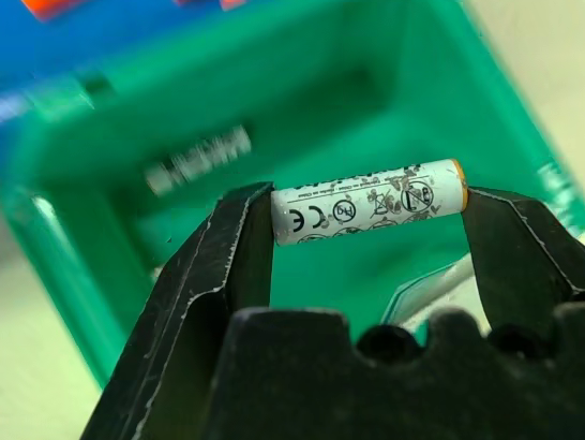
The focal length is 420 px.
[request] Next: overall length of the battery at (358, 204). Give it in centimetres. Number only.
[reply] 4.9
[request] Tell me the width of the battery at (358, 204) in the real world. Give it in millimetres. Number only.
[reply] 14
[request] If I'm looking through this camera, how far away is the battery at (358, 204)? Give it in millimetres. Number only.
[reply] 103
